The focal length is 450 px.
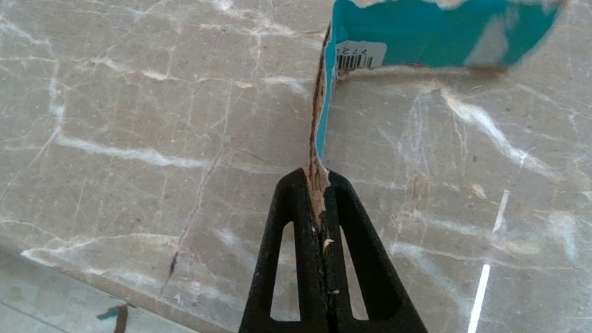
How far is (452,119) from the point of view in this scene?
0.507 ft

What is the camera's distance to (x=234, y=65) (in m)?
0.165

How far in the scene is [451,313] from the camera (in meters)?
0.126

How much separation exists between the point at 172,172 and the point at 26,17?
0.095m

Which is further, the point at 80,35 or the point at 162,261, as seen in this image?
the point at 80,35

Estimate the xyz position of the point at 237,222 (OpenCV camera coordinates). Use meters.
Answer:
(-0.018, 0.017, 0.139)

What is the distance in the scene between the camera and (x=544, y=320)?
0.413ft

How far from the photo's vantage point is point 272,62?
166 millimetres

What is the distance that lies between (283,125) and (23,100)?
3.71 inches

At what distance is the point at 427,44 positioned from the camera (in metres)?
0.146

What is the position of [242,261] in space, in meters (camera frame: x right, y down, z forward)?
(-0.016, 0.028, 0.133)

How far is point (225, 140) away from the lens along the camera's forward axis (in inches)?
5.96

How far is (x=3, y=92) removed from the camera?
0.527 ft

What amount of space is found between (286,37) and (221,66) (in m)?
0.027

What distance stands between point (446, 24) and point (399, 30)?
0.050 ft

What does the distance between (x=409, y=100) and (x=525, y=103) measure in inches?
1.53

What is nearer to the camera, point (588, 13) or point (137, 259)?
point (137, 259)

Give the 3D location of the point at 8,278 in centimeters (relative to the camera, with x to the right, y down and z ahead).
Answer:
(-66.0, 25.6, 98.8)

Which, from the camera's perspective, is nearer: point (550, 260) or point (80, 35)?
point (550, 260)

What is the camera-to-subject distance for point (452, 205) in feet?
0.463

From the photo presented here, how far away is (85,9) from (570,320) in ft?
0.650
